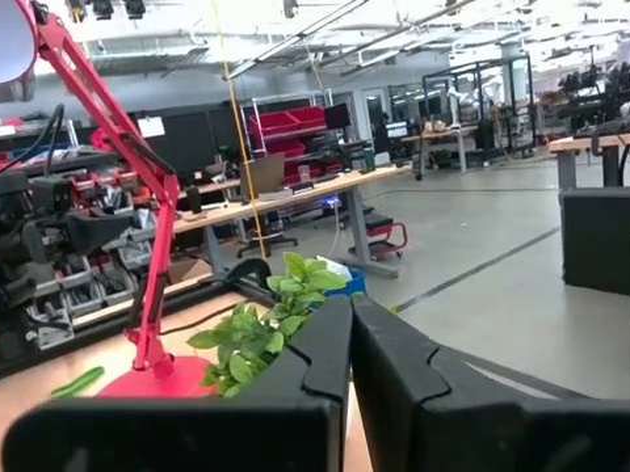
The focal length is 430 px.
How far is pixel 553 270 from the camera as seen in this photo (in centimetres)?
261.4

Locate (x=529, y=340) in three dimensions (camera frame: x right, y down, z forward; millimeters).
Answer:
(981, 478, 1953)

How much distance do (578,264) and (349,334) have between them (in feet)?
8.607

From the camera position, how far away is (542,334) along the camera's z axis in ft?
6.465

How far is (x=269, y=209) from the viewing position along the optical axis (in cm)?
241.9

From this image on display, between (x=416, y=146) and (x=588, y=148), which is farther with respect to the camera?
(x=416, y=146)

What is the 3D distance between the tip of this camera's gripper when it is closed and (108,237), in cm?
56.6

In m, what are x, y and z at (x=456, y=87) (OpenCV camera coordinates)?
(1.768, -1.870, 5.364)

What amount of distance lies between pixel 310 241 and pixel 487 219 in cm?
162.2

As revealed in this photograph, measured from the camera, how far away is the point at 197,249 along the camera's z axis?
3.200 metres

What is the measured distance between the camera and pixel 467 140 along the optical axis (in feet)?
18.242

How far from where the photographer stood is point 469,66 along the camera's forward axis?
5.242m

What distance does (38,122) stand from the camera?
3.364 m

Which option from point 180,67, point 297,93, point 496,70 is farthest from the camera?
point 496,70

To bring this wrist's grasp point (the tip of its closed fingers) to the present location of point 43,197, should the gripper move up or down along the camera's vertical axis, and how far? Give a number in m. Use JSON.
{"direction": "up", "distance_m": 0.074}

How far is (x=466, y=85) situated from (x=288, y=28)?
2357mm

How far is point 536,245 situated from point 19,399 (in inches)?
125.66

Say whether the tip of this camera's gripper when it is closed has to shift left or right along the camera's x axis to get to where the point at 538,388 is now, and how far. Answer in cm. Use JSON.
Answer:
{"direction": "right", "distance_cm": 84.1}

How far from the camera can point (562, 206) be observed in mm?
2277

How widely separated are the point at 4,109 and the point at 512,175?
5.582 meters

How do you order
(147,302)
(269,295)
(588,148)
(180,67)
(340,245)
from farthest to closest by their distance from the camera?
(180,67) > (340,245) > (588,148) > (269,295) > (147,302)

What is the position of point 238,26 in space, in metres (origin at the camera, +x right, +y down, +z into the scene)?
(-0.788, -2.141, 4.319)

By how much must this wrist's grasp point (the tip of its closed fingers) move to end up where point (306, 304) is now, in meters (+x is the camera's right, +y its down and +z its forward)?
(-0.015, 0.032, 0.204)

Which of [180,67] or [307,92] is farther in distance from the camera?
[307,92]

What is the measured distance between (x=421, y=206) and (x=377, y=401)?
4820mm

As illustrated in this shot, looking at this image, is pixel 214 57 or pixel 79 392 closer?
pixel 79 392

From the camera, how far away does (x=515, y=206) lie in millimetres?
4134
